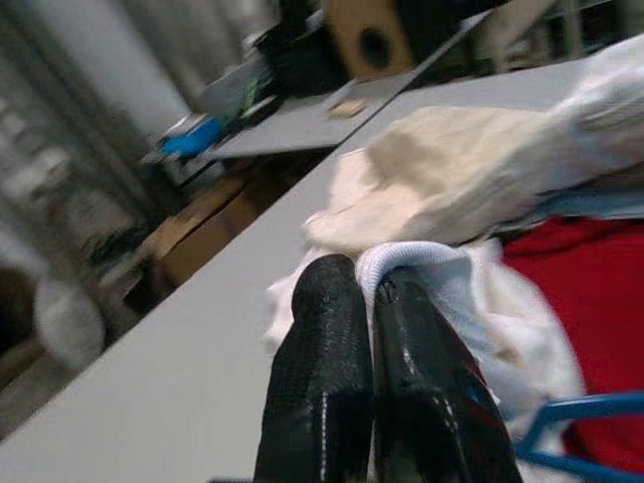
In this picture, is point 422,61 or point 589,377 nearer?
point 589,377

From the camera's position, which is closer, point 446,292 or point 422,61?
point 446,292

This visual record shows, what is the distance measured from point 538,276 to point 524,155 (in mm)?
85

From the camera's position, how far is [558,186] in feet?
0.944

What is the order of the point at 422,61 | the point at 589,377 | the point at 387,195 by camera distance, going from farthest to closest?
the point at 422,61 → the point at 387,195 → the point at 589,377

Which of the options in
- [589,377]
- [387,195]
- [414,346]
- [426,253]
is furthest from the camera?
[387,195]

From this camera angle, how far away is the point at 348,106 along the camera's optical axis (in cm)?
101.8

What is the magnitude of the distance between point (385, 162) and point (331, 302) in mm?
513

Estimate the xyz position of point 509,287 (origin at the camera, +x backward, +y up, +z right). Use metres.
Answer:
(-0.278, -0.031, 0.127)

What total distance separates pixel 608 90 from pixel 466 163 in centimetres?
17.8

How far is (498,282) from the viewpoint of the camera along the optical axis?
0.932ft

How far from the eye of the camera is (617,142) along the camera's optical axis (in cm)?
24.2

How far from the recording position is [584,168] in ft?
0.875

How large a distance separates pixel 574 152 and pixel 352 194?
31.7 cm

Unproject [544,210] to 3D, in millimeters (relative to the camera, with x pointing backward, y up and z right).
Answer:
(-310, 24, 170)

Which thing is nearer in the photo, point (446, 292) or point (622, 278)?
point (446, 292)

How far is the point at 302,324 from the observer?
0.072 metres

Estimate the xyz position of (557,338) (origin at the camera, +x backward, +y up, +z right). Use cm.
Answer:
(-24.1, -5.8, 13.9)

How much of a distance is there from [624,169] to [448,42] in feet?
2.912

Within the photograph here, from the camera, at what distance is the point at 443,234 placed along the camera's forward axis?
363mm

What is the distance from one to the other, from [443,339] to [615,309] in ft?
0.787

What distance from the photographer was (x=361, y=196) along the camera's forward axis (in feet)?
1.735

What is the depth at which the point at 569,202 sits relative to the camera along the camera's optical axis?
29.7 cm
